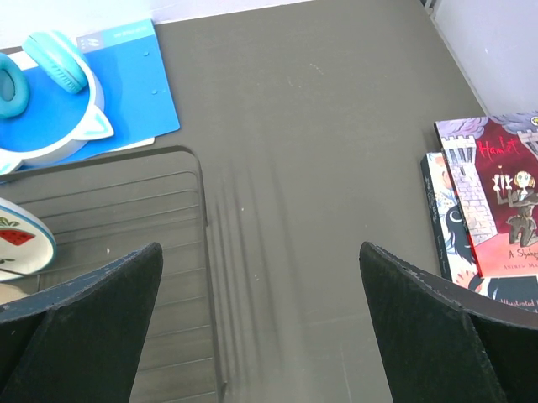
- In this picture, how far from the camera is the dish rack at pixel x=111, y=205, in centimeters? Answer in a sentence.
- Relative to the camera, the dish rack sits at a depth of 41.8 centimeters.
- how much left or right till im lined up with the dish rack
(Unit: centimeters) Answer in a sentence.
- The lateral offset of the dish rack from the gripper fingertips is 19.7 centimeters to the left.
